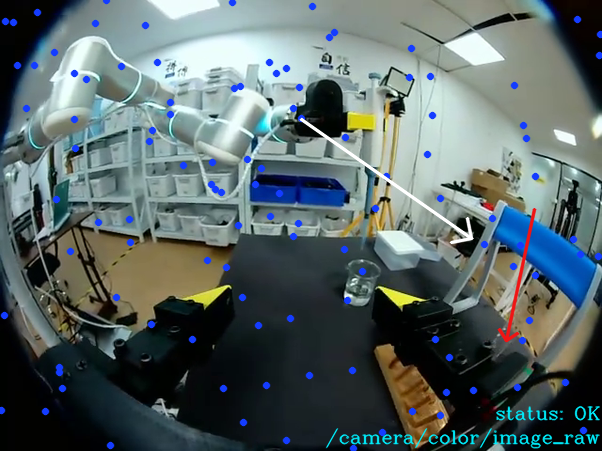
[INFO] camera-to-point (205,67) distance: 1.6 meters
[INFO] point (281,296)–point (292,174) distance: 2.0 meters
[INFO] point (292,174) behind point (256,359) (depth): 2.0 meters
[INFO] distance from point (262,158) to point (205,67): 1.6 meters
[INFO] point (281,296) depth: 0.4 meters
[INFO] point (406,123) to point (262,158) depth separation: 0.5 meters
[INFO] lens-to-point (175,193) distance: 1.8 meters
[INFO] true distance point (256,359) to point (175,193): 2.1 meters
